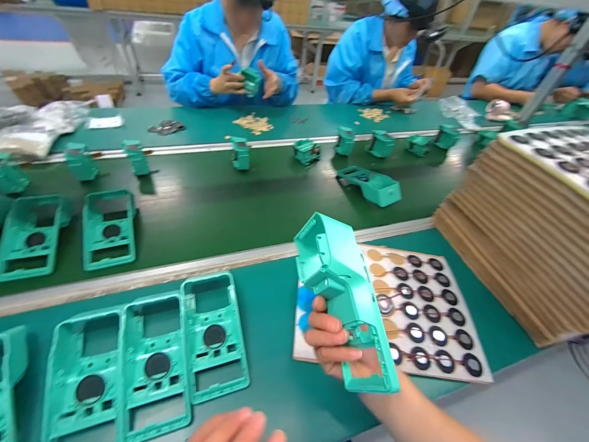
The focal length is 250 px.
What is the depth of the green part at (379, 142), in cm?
85.9
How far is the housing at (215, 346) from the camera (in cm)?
39.7
